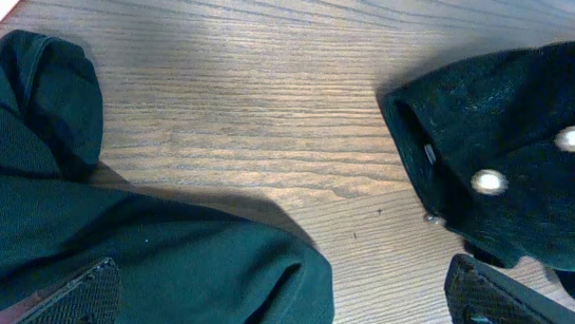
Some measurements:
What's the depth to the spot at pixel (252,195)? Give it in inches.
12.1 in
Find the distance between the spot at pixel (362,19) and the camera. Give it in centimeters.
39.6 cm
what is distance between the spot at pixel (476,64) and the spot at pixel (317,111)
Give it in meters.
0.168 m
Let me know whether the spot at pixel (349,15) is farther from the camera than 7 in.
yep
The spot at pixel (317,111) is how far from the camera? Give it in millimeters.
350 mm
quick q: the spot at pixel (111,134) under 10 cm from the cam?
nope
